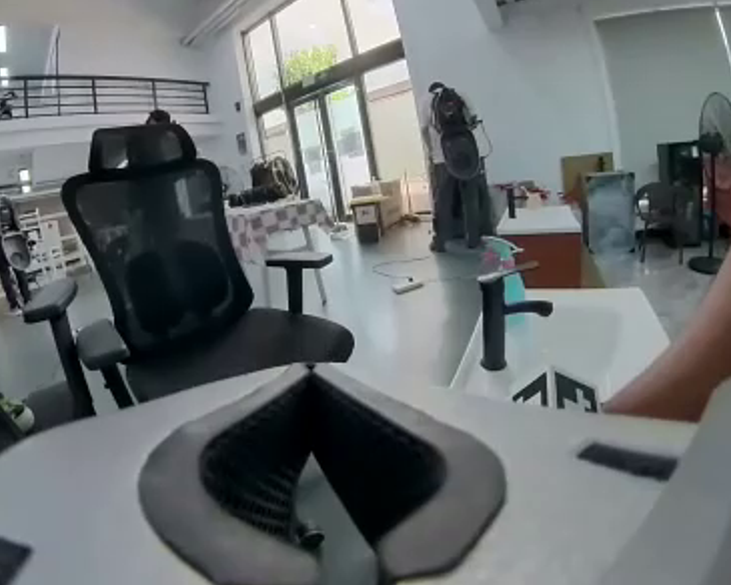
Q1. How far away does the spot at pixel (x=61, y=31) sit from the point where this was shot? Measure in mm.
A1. 2384 mm

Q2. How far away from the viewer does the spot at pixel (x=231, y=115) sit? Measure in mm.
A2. 5208 mm

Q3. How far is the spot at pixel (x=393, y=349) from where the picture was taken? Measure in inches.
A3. 62.8 in

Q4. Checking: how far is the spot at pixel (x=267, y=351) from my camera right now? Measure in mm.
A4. 779 mm

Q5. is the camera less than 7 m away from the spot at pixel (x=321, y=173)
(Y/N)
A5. Y

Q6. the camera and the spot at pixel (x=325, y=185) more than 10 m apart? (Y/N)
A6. N

